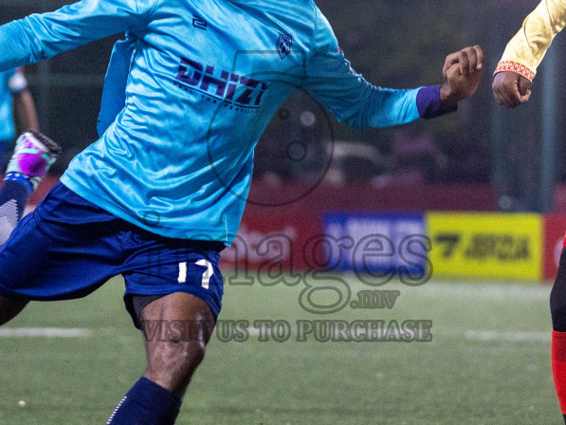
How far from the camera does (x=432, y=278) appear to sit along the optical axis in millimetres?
19552

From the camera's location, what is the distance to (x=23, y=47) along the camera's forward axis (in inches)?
187

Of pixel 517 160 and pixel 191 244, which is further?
pixel 517 160

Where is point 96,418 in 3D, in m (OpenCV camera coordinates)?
(-0.91, 1.00, 7.82)

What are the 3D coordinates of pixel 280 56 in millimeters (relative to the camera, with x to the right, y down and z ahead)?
(-9, -479, 4929)

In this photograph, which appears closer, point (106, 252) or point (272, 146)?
point (106, 252)

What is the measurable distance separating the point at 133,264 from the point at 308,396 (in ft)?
13.8

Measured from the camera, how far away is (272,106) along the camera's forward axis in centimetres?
508

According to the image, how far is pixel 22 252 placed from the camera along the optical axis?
4898 mm

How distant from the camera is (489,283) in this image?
19.0m

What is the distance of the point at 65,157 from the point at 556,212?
7.91 meters

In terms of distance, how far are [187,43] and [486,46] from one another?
28.0 metres

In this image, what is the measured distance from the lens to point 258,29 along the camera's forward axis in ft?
16.1

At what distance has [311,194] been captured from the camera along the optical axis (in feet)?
71.9

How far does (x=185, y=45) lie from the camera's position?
4.85 m

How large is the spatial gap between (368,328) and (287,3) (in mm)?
8837

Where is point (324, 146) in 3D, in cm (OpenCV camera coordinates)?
(74, -117, 2843)

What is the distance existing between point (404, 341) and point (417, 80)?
29884 mm

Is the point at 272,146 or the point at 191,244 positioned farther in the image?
the point at 272,146

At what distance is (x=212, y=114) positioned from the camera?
4.87 m

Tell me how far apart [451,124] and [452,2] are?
3.29 metres
